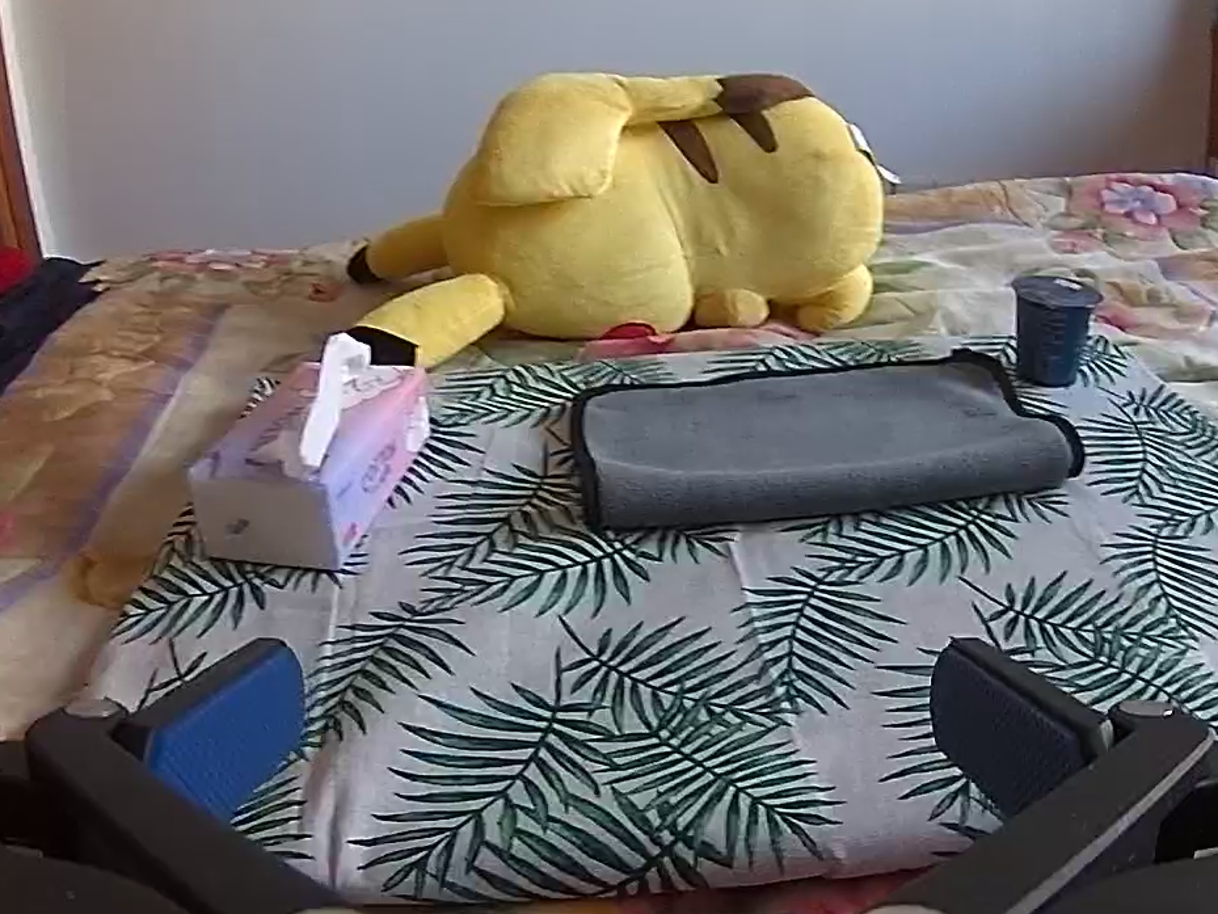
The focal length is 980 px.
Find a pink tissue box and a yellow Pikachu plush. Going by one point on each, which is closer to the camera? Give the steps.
Pink tissue box: at (314, 460), depth ≈ 45.7 cm
Yellow Pikachu plush: at (667, 202), depth ≈ 77.6 cm
Depths: 45.7 < 77.6
Answer: pink tissue box
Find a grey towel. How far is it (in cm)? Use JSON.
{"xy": [818, 447], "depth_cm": 55.1}
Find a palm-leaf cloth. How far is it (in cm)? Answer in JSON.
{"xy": [746, 668], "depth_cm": 40.1}
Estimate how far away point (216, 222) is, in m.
1.749
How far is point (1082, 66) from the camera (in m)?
1.673
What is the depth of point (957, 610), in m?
0.424
